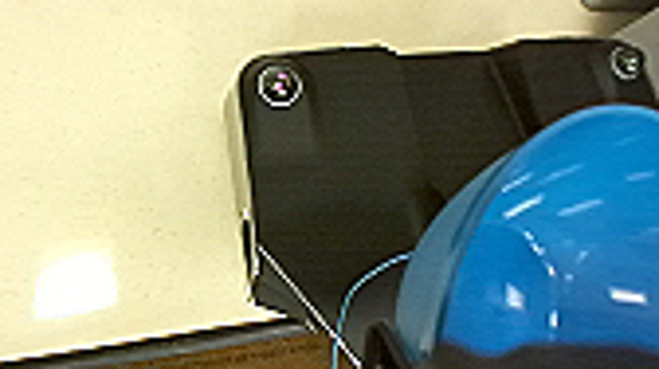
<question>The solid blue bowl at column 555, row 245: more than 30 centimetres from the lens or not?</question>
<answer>no</answer>
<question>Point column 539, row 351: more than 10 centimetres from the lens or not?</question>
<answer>yes</answer>
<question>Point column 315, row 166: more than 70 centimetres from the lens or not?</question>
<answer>no</answer>
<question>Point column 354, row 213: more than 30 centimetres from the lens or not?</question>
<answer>yes</answer>
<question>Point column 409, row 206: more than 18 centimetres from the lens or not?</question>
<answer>yes</answer>
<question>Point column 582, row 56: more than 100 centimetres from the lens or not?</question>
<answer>no</answer>
